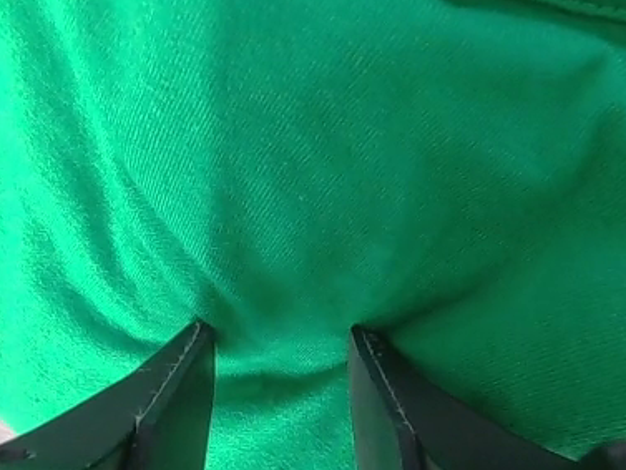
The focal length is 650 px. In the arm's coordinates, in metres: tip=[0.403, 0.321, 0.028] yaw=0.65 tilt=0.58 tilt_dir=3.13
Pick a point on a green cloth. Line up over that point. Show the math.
Green cloth: pixel (256, 78)
Going straight down, the gripper lands at: (279, 338)
Error right in the picture ≈ -0.004 m
Error up in the picture ≈ 0.059 m
Picture right, in the arm's axes = (cos(yaw), sin(yaw)) = (cos(0.65), sin(0.65)) = (0.796, 0.605)
Picture up, in the arm's axes = (-sin(yaw), cos(yaw)) = (-0.605, 0.796)
Move = error right × picture right + error up × picture up = -0.004 × (0.796, 0.605) + 0.059 × (-0.605, 0.796) = (-0.039, 0.045) m
Goal = tip + move = (0.403, 0.321) + (-0.039, 0.045) = (0.364, 0.366) m
Distance to move = √((-0.039)² + 0.045²) = 0.060 m
Lined up before moving (within 0.02 m)? 0.060 ≥ 0.02, so no
